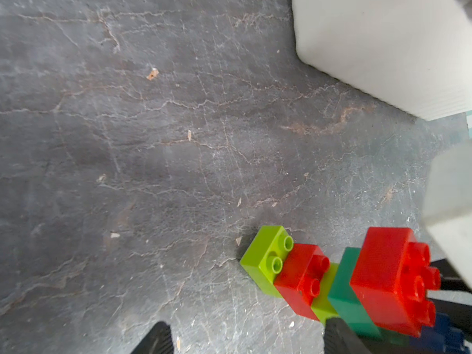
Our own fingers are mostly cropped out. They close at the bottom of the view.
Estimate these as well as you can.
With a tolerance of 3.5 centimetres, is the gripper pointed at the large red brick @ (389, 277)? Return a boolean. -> false
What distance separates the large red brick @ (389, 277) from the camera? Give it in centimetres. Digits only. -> 11
